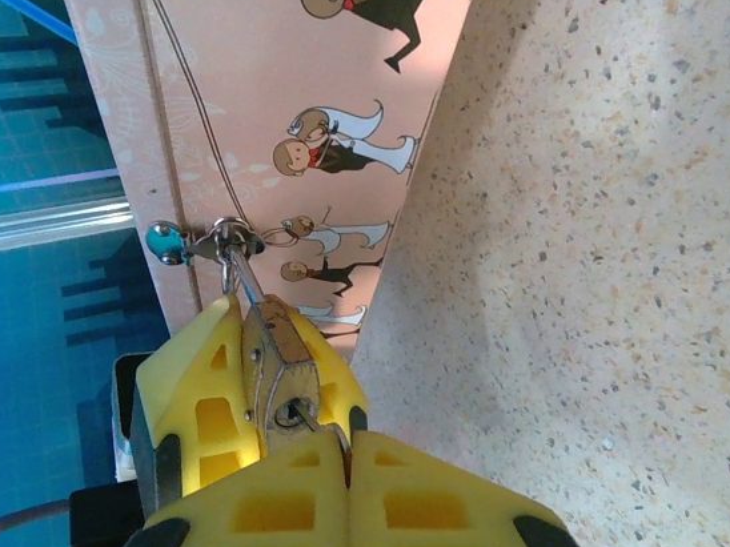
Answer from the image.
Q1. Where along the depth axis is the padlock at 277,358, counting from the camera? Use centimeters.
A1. 11.1 centimeters

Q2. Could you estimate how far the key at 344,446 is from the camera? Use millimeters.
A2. 84 millimeters

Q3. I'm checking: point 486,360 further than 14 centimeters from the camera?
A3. yes

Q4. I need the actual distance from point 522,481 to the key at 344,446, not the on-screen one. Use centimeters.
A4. 16.2 centimeters

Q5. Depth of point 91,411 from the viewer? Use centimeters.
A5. 70.9 centimeters

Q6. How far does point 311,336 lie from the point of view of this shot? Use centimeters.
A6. 13.8 centimeters

